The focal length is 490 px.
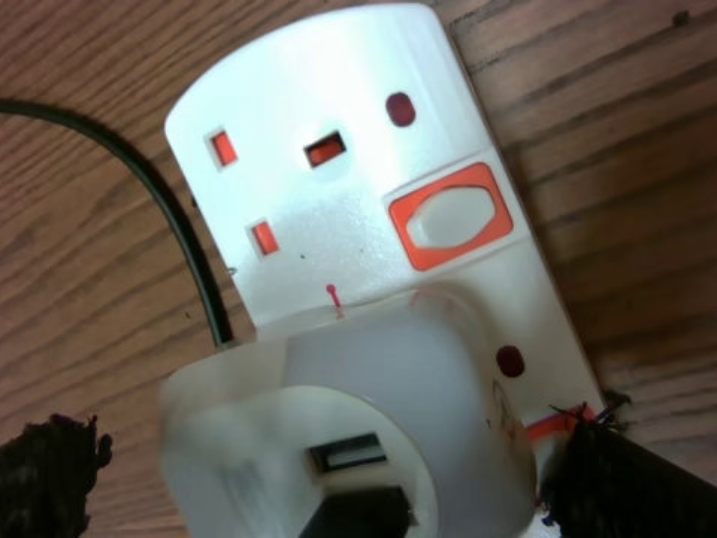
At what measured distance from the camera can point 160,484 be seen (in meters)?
0.175

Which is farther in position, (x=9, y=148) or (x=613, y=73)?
(x=9, y=148)

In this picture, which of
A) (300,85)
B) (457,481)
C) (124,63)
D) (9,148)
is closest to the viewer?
(457,481)

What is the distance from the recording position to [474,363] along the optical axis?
74 millimetres

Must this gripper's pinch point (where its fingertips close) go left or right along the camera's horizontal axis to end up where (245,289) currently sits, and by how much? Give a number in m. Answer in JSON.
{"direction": "left", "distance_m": 0.021}

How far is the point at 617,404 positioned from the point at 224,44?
13.5cm

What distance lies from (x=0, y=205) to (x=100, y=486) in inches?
4.50

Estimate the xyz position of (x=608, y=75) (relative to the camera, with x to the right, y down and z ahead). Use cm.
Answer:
(5.2, -4.1, 10.4)

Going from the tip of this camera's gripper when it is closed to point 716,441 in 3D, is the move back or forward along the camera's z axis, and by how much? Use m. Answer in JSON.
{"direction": "forward", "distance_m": 0.019}

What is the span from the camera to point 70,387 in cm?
17.8

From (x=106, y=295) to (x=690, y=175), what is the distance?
0.552 ft

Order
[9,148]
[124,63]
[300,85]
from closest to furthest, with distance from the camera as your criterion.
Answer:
[300,85]
[124,63]
[9,148]

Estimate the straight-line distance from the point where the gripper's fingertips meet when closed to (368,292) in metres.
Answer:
0.031

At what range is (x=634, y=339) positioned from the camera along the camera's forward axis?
4.49 inches

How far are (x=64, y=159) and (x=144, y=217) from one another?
36 millimetres

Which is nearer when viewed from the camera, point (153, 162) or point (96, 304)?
point (153, 162)

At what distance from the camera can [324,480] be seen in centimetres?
7.7

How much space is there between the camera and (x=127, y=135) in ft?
0.473

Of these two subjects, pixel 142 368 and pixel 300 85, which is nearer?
pixel 300 85

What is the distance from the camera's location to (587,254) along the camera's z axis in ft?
0.370

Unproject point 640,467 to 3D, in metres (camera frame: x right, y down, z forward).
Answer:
(0.043, 0.031, 0.077)

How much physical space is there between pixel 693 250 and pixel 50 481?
0.132 m

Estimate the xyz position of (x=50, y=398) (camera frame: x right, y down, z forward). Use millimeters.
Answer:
(-121, 51, 183)

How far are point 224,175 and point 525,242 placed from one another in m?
0.066

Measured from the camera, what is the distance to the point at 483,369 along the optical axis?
0.076 meters

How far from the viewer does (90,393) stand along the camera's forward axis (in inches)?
6.91

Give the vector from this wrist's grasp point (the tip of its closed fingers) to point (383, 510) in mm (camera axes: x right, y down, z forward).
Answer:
(9, 1, -24)
